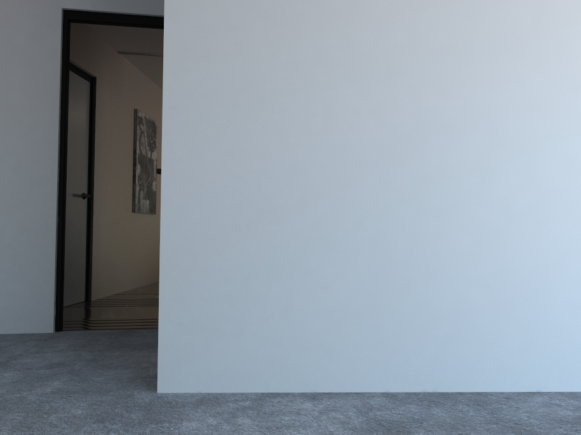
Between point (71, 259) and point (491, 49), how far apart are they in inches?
160

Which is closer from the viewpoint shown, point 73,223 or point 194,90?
point 194,90

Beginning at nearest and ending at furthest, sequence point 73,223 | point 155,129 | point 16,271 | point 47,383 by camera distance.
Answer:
point 47,383 → point 16,271 → point 73,223 → point 155,129

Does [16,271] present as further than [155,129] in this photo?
No

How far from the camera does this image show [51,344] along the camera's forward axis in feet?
10.9

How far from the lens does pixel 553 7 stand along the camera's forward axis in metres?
2.24

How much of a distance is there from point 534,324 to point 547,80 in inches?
40.1

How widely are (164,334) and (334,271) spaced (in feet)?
2.39

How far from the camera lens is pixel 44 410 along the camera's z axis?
83.0 inches

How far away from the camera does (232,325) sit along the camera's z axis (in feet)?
7.52

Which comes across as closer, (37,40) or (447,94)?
(447,94)

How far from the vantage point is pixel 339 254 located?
227 centimetres

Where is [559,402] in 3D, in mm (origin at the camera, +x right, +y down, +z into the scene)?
(1026, 710, 2062)

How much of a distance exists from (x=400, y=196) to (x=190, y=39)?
3.54 feet

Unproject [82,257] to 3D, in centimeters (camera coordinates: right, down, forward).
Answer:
(-188, 36, 527)

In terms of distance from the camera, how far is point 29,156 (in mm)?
3718

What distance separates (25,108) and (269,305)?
2395 millimetres

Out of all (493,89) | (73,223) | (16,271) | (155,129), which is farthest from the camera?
(155,129)

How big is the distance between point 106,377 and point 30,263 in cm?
147

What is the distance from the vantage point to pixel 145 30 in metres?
5.29

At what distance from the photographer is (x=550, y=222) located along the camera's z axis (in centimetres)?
222

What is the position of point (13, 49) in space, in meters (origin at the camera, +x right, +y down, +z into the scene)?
(-1.76, -1.08, 3.73)

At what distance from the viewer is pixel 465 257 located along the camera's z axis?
224 cm
